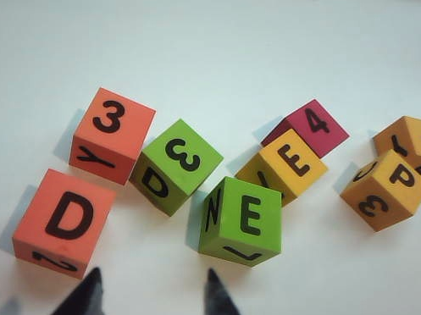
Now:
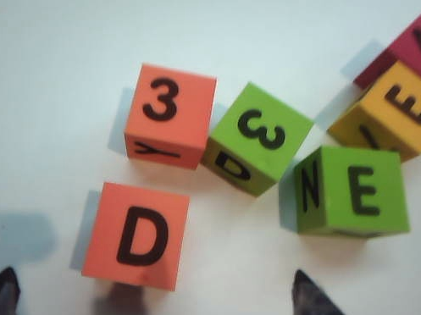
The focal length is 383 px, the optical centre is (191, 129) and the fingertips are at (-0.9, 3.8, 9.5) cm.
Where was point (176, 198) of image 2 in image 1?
[105, 193]
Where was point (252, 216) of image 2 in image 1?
[163, 230]
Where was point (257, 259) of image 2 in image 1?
[160, 266]
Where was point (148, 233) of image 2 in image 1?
[76, 215]
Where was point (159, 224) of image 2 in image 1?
[87, 210]
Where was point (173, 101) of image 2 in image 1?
[118, 119]
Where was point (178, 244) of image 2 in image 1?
[99, 228]
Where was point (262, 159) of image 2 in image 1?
[179, 176]
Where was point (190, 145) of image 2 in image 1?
[125, 154]
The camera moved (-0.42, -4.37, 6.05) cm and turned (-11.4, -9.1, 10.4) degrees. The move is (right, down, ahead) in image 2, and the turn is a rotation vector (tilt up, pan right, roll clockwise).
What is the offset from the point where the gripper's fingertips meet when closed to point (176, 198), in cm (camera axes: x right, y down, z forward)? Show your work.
Same point in image 1: (105, 193)
Lens distortion: small
With the camera's turn undone = (105, 193) rotated by (11.4, 9.1, -10.4) degrees = (174, 124)
Parallax in y = 124 - 198 = -74 px
Pixels from centre = 124 - 129 = -5 px
Depth = (focal length * move down - pixels from centre * move ahead) / parallax = (383 * (-4.37) - (-5) * 6.05) / (-74) = (-1673.71 - (-30.25)) / (-74) = -1643.46 / (-74) = 22.2 cm
Right of the camera = (x - centre x) * depth / focal length = (176 - 191) * 22.2 / 383 = -0.9 cm
Down from the camera = (y - centre y) * depth / focal length = (198 - 129) * 22.2 / 383 = 4.0 cm
Offset = (right, down, depth) - fingertips = (-0.9, 4.0, 22.2) - (-0.9, 3.8, 9.5) = (0.0, 0.2, 12.7) cm
Is that point where the fingertips would close? no
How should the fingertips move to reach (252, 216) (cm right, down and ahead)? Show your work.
Same point in image 1: (163, 230)
Lens distortion: small
With the camera's turn undone = (163, 230) rotated by (11.4, 9.1, -10.4) degrees = (235, 150)
Parallax in y = 150 - 216 = -66 px
Pixels from centre = 150 - 129 = 21 px
Depth = (focal length * move down - pixels from centre * move ahead) / parallax = (383 * (-4.37) - 21 * 6.05) / (-66) = (-1673.71 - 127.05) / (-66) = -1800.76 / (-66) = 27.3 cm
Right of the camera = (x - centre x) * depth / focal length = (252 - 191) * 27.3 / 383 = 4.3 cm
Down from the camera = (y - centre y) * depth / focal length = (216 - 129) * 27.3 / 383 = 6.2 cm
Offset = (right, down, depth) - fingertips = (4.3, 6.2, 27.3) - (-0.9, 3.8, 9.5) = (5.2, 2.4, 17.8) cm
Is that point where the fingertips would close? no
